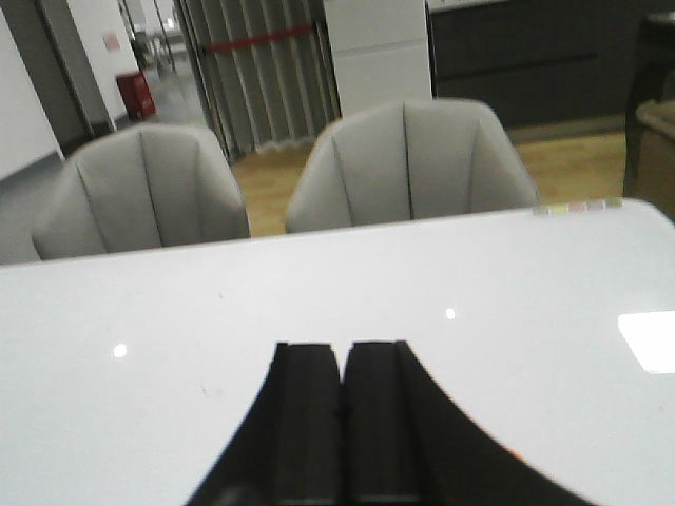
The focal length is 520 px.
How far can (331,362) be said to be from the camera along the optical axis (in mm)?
103

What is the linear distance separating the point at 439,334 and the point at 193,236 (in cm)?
77.3

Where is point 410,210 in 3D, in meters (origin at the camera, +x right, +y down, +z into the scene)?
(0.158, -0.063, 1.064)

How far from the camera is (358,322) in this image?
67.2cm

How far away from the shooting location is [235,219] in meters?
1.124

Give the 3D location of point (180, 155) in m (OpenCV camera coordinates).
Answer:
(-0.350, -0.195, 1.193)

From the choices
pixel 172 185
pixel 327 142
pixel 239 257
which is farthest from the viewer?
pixel 172 185

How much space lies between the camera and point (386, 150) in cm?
104.1

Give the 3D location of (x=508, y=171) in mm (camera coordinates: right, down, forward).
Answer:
(312, -124, 931)

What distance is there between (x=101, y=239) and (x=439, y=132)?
81.6 cm

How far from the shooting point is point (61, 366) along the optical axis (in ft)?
2.275

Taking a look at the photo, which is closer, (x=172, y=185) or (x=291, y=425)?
(x=291, y=425)

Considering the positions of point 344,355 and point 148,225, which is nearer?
point 344,355

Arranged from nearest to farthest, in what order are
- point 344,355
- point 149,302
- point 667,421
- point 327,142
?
point 667,421 → point 344,355 → point 149,302 → point 327,142

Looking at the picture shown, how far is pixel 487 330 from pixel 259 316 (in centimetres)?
30.2

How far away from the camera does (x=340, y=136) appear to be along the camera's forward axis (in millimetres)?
1039

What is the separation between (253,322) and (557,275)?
1.352 ft

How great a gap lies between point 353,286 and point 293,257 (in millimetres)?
144

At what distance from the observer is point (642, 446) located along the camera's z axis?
17.88 inches

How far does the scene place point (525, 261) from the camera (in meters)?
0.734

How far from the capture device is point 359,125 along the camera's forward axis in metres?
1.037

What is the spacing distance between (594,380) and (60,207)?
3.651ft

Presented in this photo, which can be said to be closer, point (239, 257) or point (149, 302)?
point (149, 302)
